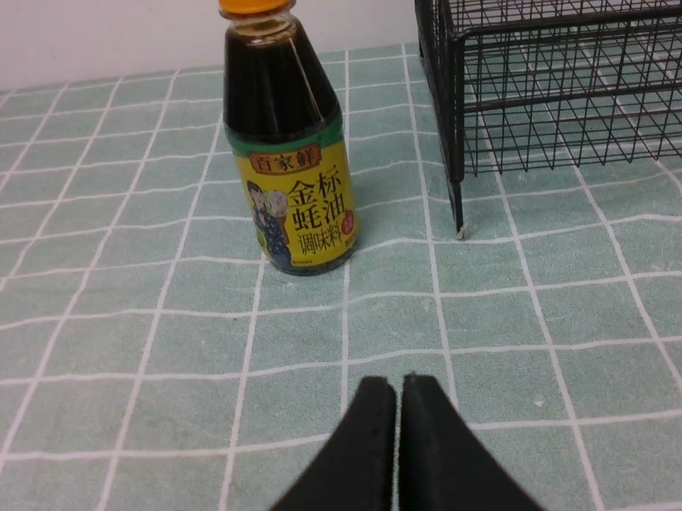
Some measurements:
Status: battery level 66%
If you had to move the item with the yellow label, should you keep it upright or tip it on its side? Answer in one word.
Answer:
Upright
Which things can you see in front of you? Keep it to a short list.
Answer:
I can see a bottle of dark sauce, a black wire rack, a checked green and white surface and my gripper tips.
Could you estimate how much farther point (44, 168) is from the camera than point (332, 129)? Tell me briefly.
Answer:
6.4 inches more distance.
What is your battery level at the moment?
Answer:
My battery level is 66%.
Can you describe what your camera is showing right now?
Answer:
A dark sauce bottle with a yellow label and an orange cap stands on a pale green surface with a white grid pattern, next to a black wire rack, with the tips of my dark gripper at the bottom.
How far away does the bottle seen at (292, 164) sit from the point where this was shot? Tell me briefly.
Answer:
About 11.5 inches from the camera.
